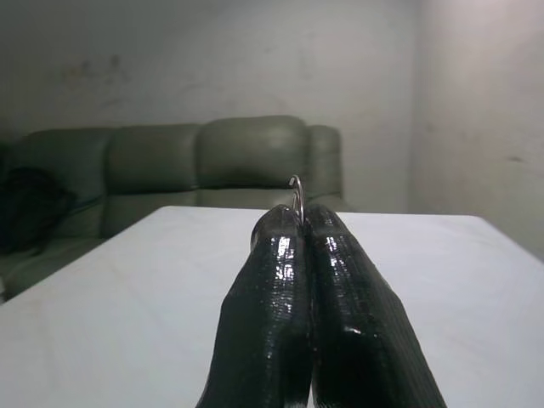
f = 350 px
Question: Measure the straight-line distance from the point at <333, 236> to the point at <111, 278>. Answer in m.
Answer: 0.538 m

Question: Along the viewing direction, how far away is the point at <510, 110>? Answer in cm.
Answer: 85.8 cm

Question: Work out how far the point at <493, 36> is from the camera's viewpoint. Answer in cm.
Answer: 92.2 cm

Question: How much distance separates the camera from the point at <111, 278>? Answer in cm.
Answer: 53.1 cm

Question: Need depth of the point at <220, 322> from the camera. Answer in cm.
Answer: 6.5 cm

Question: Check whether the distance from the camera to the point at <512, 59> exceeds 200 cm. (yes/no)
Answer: No

